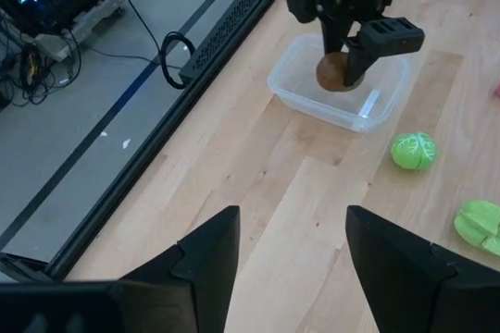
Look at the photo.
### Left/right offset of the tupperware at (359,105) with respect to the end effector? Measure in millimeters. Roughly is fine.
right: 122

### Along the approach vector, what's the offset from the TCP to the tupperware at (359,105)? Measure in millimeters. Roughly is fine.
344

